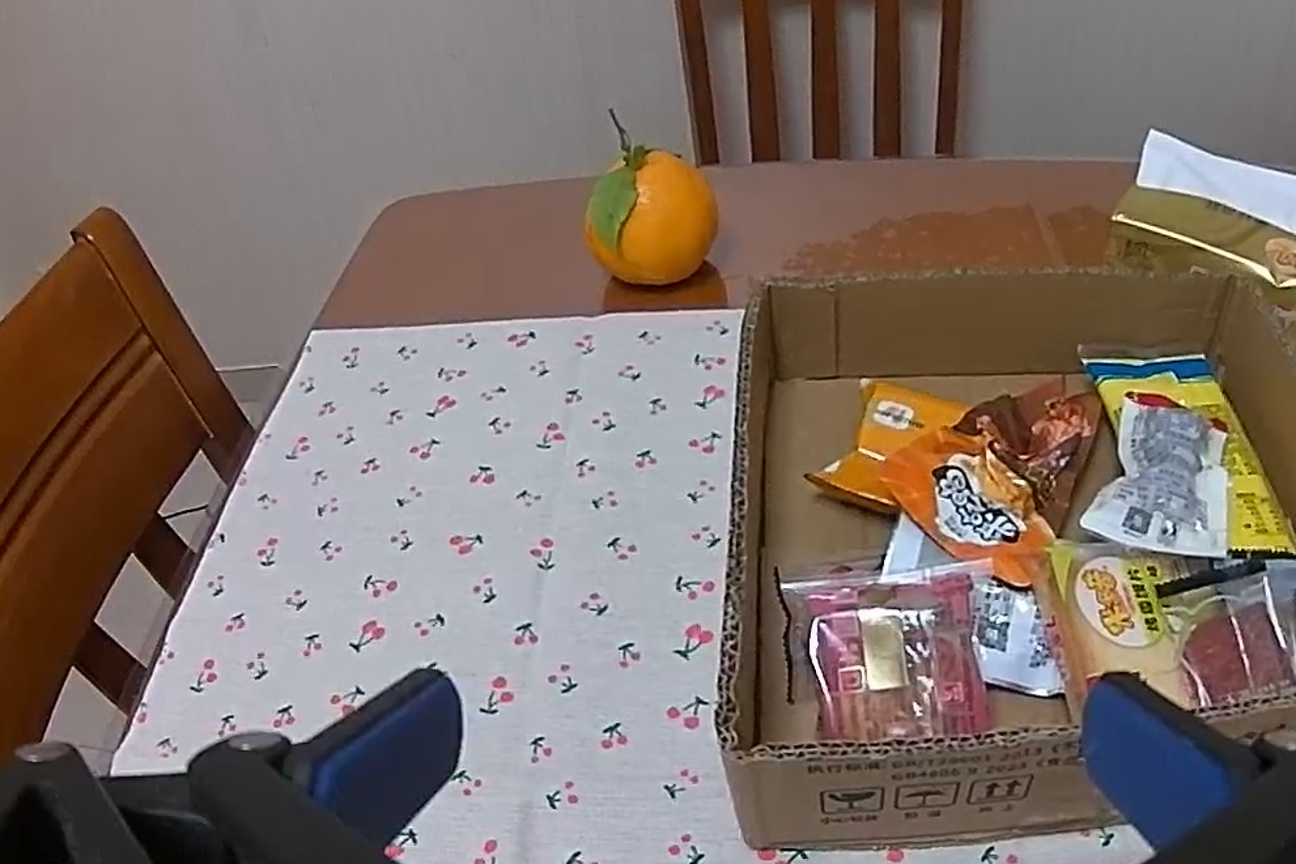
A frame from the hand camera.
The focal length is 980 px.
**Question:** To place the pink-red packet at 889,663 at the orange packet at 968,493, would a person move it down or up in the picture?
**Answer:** up

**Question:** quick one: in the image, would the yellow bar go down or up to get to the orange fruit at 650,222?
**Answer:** up

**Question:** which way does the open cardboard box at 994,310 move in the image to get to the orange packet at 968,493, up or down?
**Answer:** down

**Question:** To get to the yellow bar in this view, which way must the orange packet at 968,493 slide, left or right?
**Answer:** right

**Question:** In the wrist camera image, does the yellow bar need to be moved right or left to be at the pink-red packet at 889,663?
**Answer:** left

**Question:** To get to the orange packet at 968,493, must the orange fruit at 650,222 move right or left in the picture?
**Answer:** right

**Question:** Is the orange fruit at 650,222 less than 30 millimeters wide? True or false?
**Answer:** false

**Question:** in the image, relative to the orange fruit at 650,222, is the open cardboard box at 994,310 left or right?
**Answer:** right

